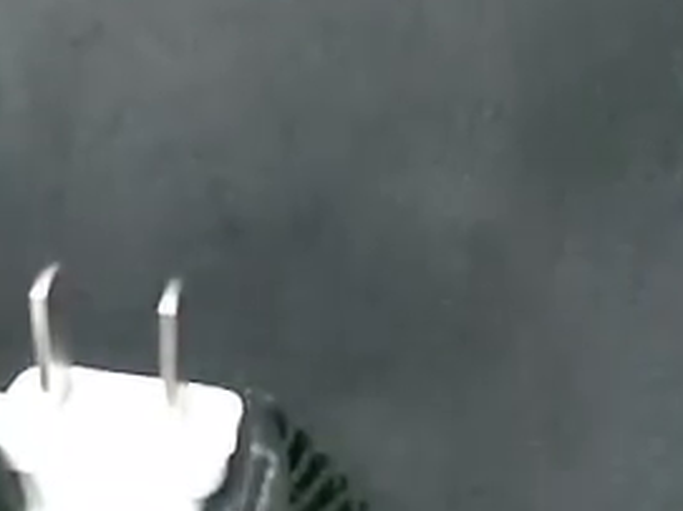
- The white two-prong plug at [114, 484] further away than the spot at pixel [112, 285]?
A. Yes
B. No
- B
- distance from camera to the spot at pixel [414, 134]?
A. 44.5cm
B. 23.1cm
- B
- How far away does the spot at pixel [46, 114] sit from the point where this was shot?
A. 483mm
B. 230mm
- B
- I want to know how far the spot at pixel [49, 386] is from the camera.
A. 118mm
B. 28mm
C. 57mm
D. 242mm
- A
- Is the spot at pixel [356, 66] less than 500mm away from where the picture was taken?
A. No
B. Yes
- B
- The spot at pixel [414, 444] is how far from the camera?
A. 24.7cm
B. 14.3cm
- A
